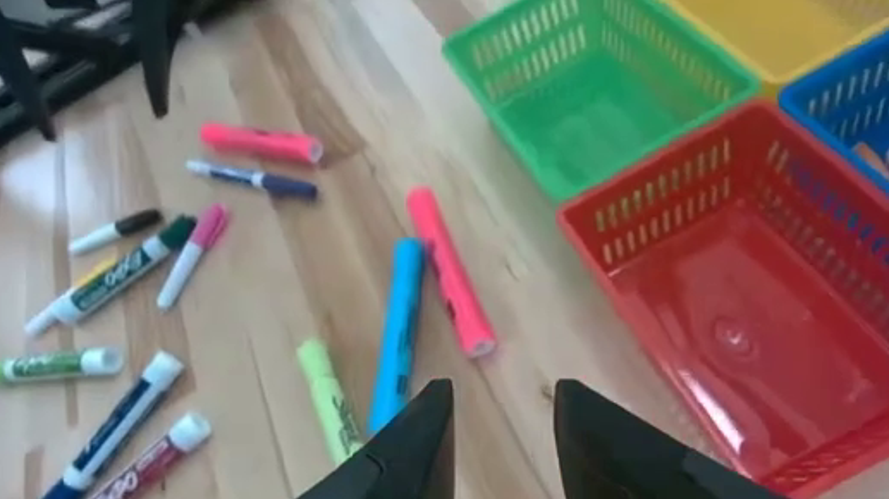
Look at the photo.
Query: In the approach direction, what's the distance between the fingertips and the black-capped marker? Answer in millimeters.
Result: about 335mm
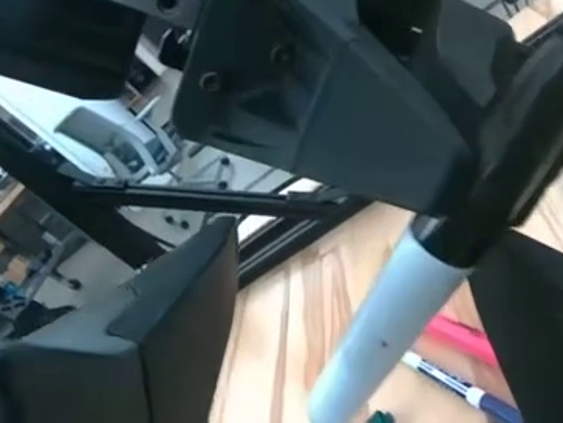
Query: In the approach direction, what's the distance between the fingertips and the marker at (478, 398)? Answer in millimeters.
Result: about 144mm
